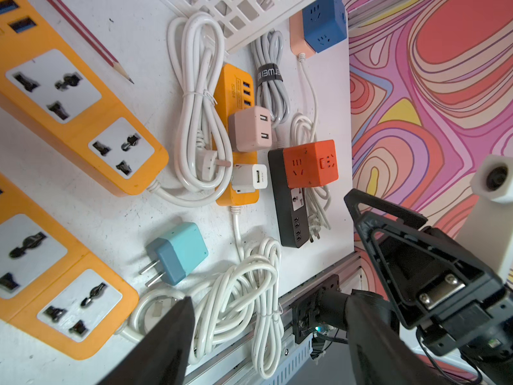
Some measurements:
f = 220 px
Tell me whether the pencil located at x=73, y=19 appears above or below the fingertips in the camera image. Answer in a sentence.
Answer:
In the camera image, the pencil located at x=73, y=19 is above the fingertips.
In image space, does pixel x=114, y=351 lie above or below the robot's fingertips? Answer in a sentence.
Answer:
In the image, pixel x=114, y=351 is below the robot's fingertips.
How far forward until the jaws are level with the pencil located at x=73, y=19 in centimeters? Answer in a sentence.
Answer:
Moving straight along its axis, the tool tip reaches the level of the pencil located at x=73, y=19 after 14.5 cm.
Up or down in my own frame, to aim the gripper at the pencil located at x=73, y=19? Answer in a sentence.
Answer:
For pointing at the pencil located at x=73, y=19, the required vertical shift in the gripper's own frame is up.
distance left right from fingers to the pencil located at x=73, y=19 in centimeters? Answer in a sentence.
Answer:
Relative to the jaws, the side-to-side position of the pencil located at x=73, y=19 is 15.4 cm left.
